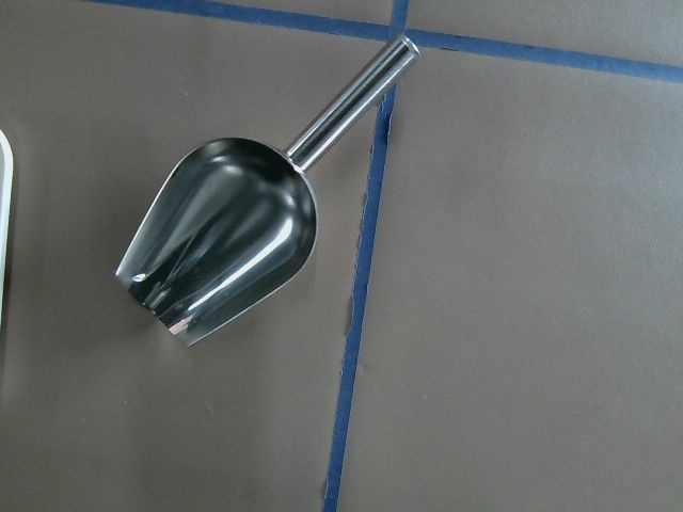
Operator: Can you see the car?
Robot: no
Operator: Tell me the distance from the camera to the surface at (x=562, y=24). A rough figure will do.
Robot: 34 cm
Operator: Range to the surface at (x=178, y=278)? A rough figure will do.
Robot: 33 cm
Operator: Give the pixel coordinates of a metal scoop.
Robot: (x=223, y=245)
